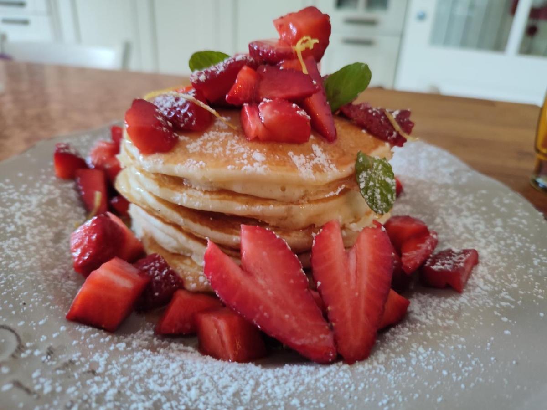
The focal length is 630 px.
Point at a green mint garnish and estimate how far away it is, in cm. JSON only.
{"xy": [375, 182], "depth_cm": 23.3}
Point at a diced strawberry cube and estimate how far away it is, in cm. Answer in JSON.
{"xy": [107, 294], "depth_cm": 21.3}
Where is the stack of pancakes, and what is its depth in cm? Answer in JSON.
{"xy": [243, 191], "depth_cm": 22.9}
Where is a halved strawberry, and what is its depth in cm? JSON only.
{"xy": [353, 286], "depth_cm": 20.6}
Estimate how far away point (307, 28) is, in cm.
25.4
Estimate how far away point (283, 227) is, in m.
0.238
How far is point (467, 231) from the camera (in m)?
0.267
